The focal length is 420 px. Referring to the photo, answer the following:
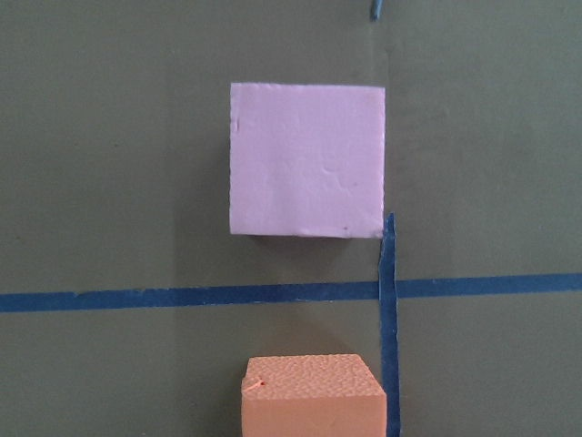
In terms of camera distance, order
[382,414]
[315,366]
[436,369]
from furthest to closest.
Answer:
[436,369]
[315,366]
[382,414]

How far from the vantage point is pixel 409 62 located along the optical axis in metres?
0.236

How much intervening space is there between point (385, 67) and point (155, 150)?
135 millimetres

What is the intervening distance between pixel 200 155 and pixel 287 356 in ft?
0.393

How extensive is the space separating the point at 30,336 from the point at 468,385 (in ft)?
0.790

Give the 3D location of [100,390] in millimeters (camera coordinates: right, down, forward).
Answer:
(-103, 91, 227)

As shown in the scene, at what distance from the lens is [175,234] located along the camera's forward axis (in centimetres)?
23.0

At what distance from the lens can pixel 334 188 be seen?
0.569ft

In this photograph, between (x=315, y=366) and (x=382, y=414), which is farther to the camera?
(x=315, y=366)

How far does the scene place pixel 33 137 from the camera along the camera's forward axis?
0.745ft

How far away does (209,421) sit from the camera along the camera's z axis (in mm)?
229

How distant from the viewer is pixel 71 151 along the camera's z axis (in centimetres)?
22.8

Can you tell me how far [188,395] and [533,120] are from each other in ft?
0.805

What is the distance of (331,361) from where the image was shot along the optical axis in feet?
0.717

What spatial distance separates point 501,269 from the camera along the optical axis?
0.237 m

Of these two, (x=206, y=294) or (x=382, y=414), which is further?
(x=206, y=294)

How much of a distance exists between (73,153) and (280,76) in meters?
0.120

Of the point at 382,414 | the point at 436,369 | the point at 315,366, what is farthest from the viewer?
the point at 436,369

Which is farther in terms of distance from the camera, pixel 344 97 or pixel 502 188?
pixel 502 188

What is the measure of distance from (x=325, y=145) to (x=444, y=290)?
118 mm

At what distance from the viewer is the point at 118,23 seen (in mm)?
229

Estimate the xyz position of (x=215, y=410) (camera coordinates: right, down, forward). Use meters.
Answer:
(-0.041, 0.103, 0.229)

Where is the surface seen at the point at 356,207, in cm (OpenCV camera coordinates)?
(2.7, -0.5, 17.4)
